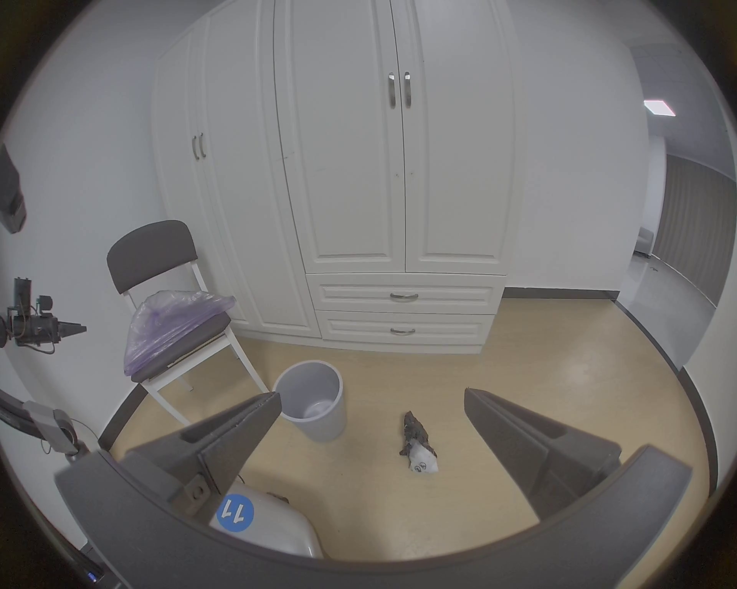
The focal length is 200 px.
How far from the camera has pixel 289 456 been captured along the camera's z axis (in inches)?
22.22

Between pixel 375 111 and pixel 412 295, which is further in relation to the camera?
pixel 412 295

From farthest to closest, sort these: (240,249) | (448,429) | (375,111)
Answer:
(240,249) → (448,429) → (375,111)

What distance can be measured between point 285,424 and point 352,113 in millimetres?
1120

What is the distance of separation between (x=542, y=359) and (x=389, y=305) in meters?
0.88

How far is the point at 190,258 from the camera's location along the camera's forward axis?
674 mm

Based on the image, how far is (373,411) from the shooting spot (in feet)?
2.36

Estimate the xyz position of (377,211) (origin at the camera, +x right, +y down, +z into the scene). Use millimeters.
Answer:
(32, -277, 625)

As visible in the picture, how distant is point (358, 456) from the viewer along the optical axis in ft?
1.87

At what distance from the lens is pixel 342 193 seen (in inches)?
23.96

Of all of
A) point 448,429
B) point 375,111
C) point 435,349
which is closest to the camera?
point 375,111

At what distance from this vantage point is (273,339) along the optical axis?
1.07 meters

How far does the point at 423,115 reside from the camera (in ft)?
1.46

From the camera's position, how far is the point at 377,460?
21.87 inches

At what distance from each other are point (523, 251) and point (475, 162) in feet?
3.11

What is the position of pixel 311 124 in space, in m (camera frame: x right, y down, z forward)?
(-0.179, -0.537, 0.495)

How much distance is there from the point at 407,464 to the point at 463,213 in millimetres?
851

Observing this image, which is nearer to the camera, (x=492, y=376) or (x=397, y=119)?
(x=397, y=119)

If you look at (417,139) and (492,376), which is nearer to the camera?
(417,139)

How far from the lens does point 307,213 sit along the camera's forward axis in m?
0.66

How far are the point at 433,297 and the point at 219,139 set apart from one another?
105.6cm

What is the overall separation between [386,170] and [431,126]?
194 mm

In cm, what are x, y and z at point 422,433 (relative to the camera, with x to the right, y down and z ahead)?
(17.0, 43.4, 54.0)
